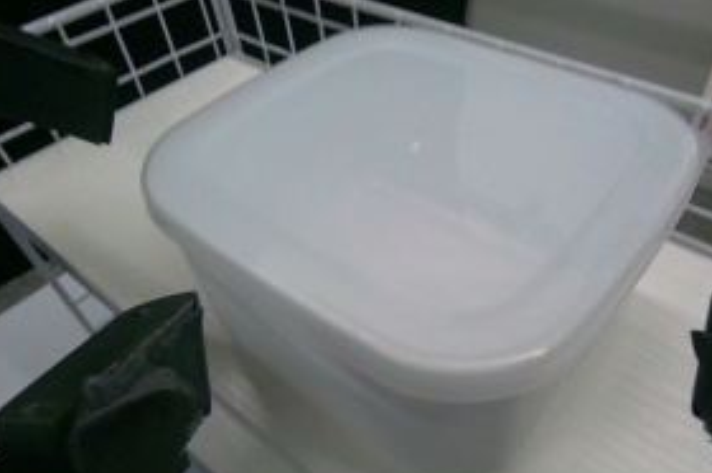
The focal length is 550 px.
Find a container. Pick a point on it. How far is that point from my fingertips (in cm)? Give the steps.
Where the fingertips would meet: at (447, 316), depth: about 11.2 cm
Container: at (418, 199), depth: about 13.3 cm
Ahead = object depth - fingertip depth = 13.3 - 11.2 = 2.1 cm
Right of the fingertips: about -0.5 cm
Down from the fingertips: about -2.7 cm
Straight-line distance = sqrt(ahead^2 + right^2 + down^2) = sqrt(2.1^2 + (-0.5)^2 + (-2.7)^2) = 3.5 cm
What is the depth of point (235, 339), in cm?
18.1
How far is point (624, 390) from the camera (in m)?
0.164
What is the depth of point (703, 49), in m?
1.389
